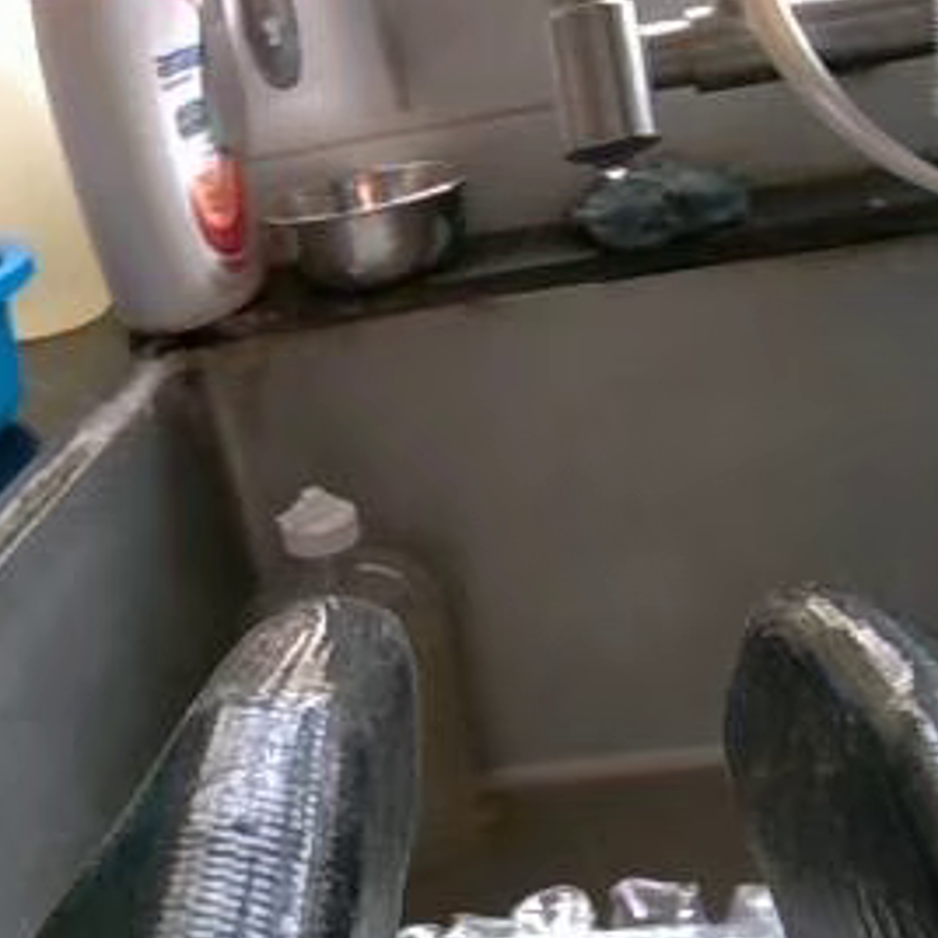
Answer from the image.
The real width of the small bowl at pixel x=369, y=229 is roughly 67 mm.
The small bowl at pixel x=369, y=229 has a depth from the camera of 537 mm.
